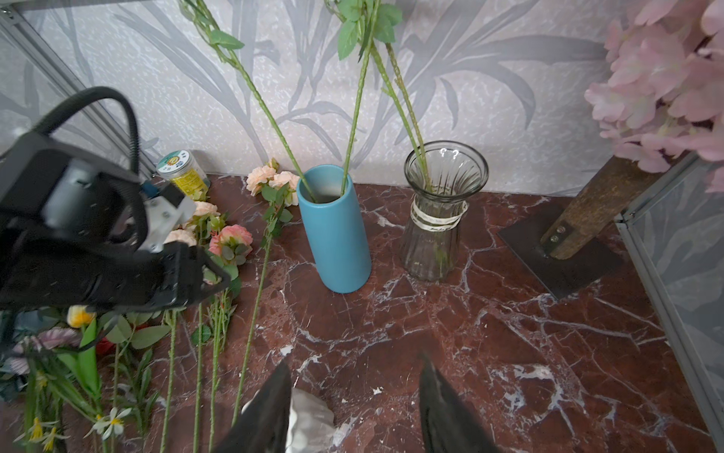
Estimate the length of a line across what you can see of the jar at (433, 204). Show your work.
Real size ≈ 21.4 cm
Edge pixels: (408, 271), (457, 142)
Apparent size = √((457 − 408)² + (271 − 142)²) = 138 px
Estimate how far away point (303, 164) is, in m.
0.652
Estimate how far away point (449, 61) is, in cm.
41.8
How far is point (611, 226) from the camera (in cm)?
48.1
